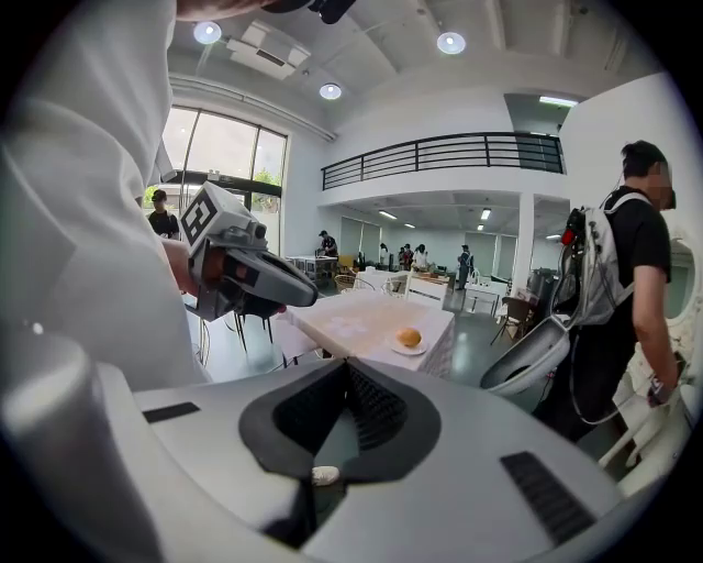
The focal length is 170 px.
Operator: The point at (465, 359) vs the point at (367, 172), which is nearer the lens? Answer in a sentence.
Robot: Between the point at (465, 359) and the point at (367, 172), the lens is nearest to the point at (465, 359).
Operator: For my depth test, please say which of the point at (316, 206) and the point at (281, 207) is the farther object. Answer in a sentence.
Robot: Between the point at (281, 207) and the point at (316, 206), the one that lies farther from the camera is the point at (316, 206).
Operator: Depth-wise, how much farther is the point at (405, 254) than the point at (270, 224)? Answer in a sentence.
Robot: The distance from the camera to the point at (405, 254) minus the distance to the point at (270, 224) comes out to 141 cm.
Operator: Estimate how far from the lens the point at (334, 140) is. Answer in a sentence.
Robot: Measured from the camera, the point at (334, 140) is 473 cm away.
